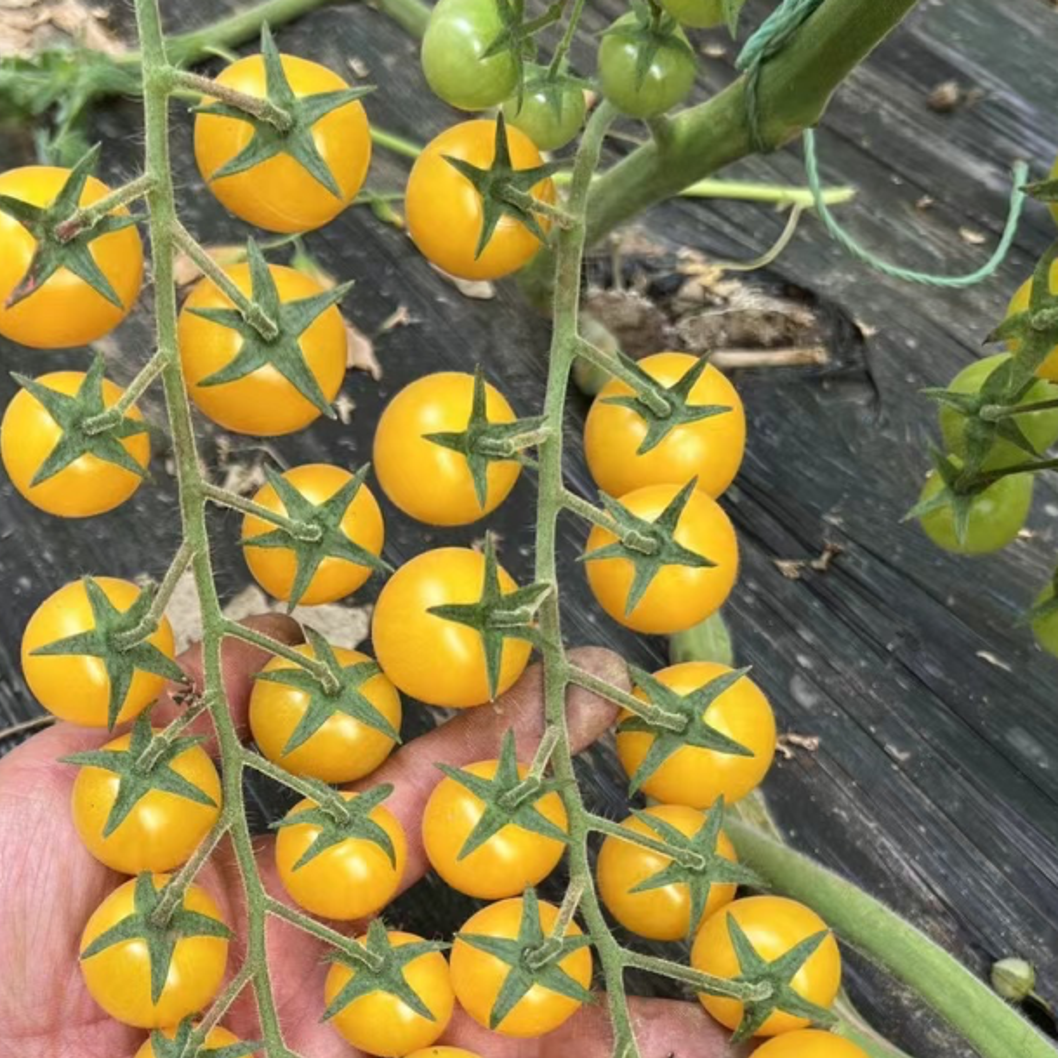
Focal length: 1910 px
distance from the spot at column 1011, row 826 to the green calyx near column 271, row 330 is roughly 9.4 inches
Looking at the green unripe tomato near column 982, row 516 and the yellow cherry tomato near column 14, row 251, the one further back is the green unripe tomato.
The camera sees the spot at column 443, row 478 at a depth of 14.1 inches.
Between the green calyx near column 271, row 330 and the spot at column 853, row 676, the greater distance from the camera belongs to the spot at column 853, row 676.
